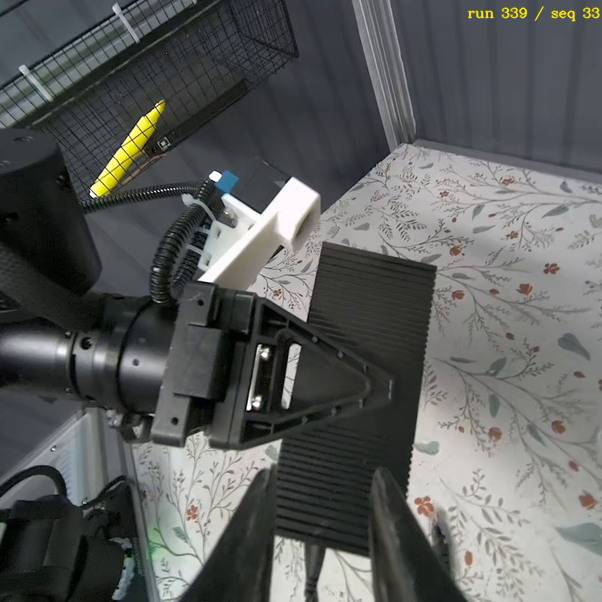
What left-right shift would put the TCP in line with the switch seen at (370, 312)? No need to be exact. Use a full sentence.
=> Seen from the wrist camera, the switch seen at (370, 312) is offset from the fingertips by 0.03 meters right.
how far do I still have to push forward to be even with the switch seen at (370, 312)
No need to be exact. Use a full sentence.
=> In the gripper's forward direction, the gap from the tips to the switch seen at (370, 312) measures 0.10 meters.
